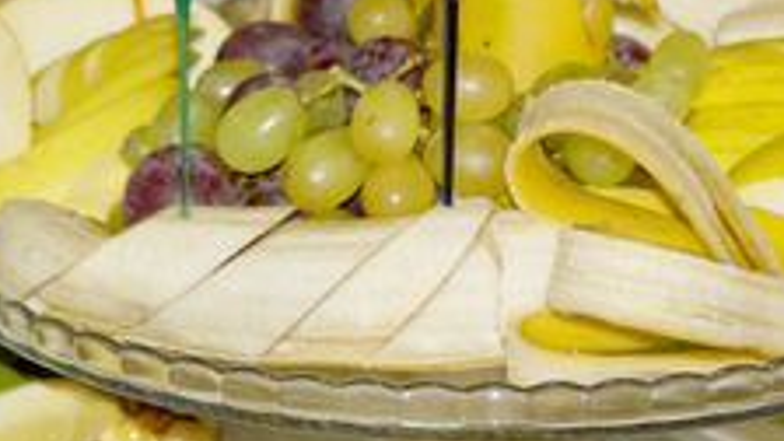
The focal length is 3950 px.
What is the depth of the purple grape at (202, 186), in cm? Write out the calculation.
Opposite edges: (121, 201), (276, 182)
Physical span ≈ 4.1 cm
Span in pixels = √((276 - 121)² + (201 - 182)²) = 156 px
Distance = focal length × physical span / span in pixels = 3950 × 4.1 / 156 = 103.8 cm
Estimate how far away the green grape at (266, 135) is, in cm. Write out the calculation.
Opposite edges: (215, 129), (307, 129)
Physical span ≈ 2.4 cm
Span in pixels = 307 - 215 = 92 px
Distance = focal length × physical span / span in pixels = 3950 × 2.4 / 92 = 103.0 cm
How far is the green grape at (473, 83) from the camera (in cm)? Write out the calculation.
Opposite edges: (422, 88), (515, 88)
Physical span ≈ 2.5 cm
Span in pixels = 515 - 422 = 93 px
Distance = focal length × physical span / span in pixels = 3950 × 2.5 / 93 = 106.2 cm
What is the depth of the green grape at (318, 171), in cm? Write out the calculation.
Opposite edges: (326, 129), (326, 214)
Physical span ≈ 2.2 cm
Span in pixels = 214 - 129 = 85 px
Distance = focal length × physical span / span in pixels = 3950 × 2.2 / 85 = 102.2 cm
